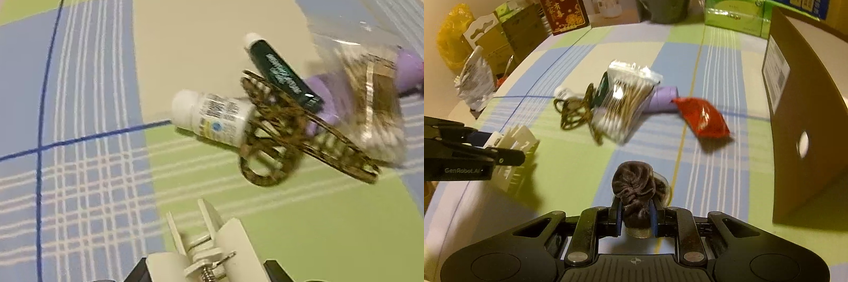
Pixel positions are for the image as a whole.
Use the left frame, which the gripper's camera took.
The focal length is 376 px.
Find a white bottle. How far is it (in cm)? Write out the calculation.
Pixel: (213, 116)
Endpoints: (171, 106), (246, 125)
Apparent span = √((246 − 171)² + (125 − 106)²) = 77 px
Real span ≈ 4.4 cm
Depth = focal length × real span / apparent span = 376 × 4.4 / 77 = 21.5 cm
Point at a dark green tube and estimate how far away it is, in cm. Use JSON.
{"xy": [284, 71], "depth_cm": 22.8}
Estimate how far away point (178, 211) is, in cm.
19.7
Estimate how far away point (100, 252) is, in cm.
18.5
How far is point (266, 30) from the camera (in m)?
0.27
